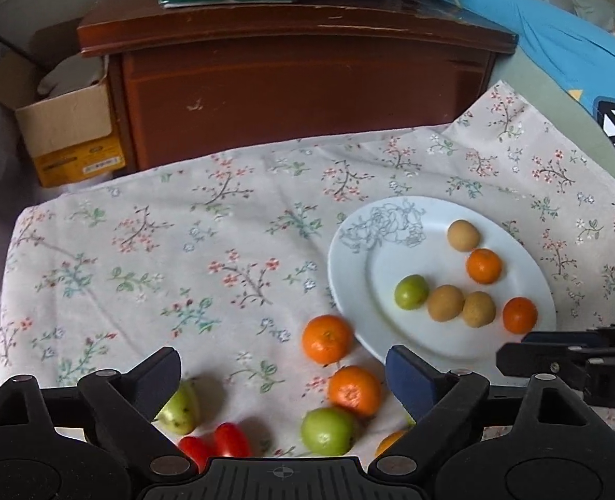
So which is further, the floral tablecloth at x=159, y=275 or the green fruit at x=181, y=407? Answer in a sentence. The floral tablecloth is the more distant one.
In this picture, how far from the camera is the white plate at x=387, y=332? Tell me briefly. Estimated at 262 millimetres.
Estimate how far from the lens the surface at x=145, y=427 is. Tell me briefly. Looks like 71 millimetres.
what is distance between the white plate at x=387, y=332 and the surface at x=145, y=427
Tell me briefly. Looks like 212 millimetres.
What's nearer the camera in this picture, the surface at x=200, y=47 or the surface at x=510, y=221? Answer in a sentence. It's the surface at x=200, y=47.
